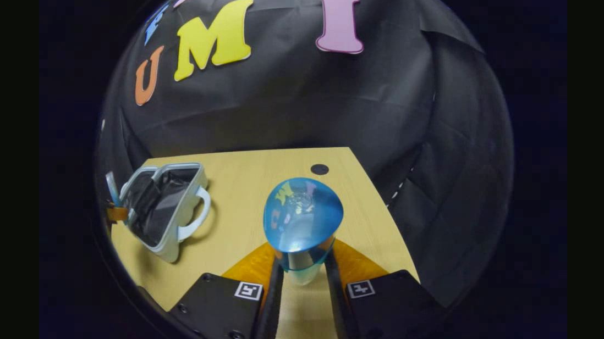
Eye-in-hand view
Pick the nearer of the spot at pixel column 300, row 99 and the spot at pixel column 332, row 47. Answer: spot at pixel column 332, row 47
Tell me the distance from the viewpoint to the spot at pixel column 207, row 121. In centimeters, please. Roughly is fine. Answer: 58
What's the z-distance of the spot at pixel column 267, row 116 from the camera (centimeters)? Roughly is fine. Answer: 57
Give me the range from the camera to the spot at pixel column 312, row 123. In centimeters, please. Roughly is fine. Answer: 60
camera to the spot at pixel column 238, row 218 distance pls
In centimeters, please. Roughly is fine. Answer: 38
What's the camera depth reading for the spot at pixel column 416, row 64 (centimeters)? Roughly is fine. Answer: 46
